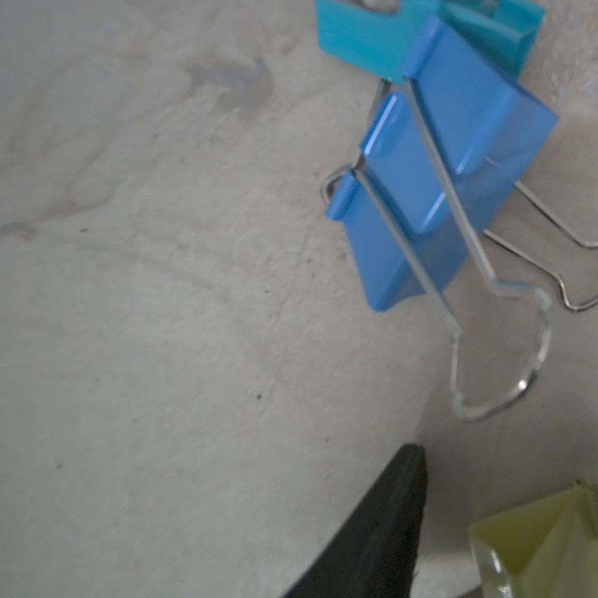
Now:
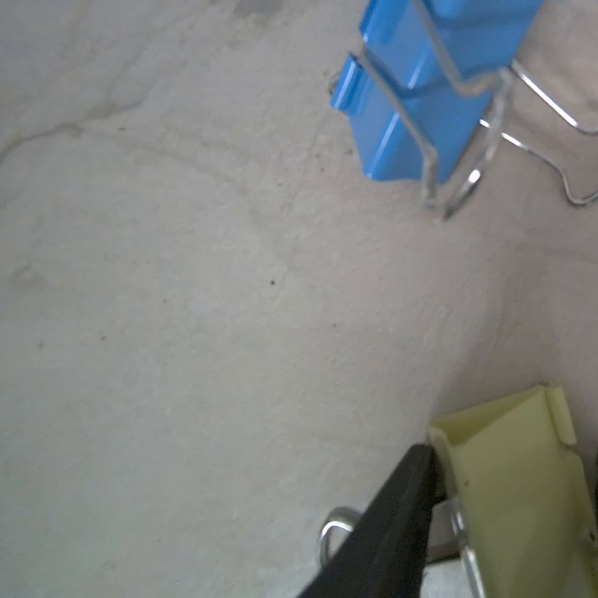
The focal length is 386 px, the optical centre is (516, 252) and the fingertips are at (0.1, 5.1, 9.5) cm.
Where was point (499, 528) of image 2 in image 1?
out of view
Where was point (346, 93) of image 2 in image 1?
[341, 204]
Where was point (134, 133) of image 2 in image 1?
[98, 235]
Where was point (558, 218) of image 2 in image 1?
[556, 323]
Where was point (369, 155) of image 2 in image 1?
[371, 287]
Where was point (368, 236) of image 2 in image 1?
[363, 345]
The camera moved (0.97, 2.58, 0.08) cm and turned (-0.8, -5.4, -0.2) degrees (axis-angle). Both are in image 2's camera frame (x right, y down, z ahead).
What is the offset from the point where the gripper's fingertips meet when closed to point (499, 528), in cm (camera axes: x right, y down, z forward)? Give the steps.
Match in image 1: out of view, so can't triangulate
Depth by eye ≈ 8.1 cm
Right of the camera ≈ -0.4 cm
Down from the camera ≈ 5.4 cm
Offset = (right, down, depth) - fingertips = (-0.4, 5.4, 8.1) - (0.1, 5.1, 9.5) = (-0.5, 0.3, -1.4) cm
Between the fingers? yes
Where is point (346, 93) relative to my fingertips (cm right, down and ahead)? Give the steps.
Match in image 1: (341, 204)
Lens distortion: small
Without the rotation = (341, 204) rotated by (0.8, 5.4, 0.2) degrees = (383, 200)
Disparity in y = 200 - 93 = 107 px
Pixels from centre = 200 - 252 = -52 px
Depth = (focal length · move down - pixels from centre · move ahead) / disparity = (386 · 2.58 - (-52) · 0.08) / 107 = (995.88 - (-4.16)) / 107 = 1000.04 / 107 = 9.3 cm
Right of the camera ≈ -4.1 cm
Down from the camera ≈ -3.6 cm
Offset = (right, down, depth) - fingertips = (-4.1, -3.6, 9.3) - (0.1, 5.1, 9.5) = (-4.2, -8.7, -0.2) cm
Between the fingers? no
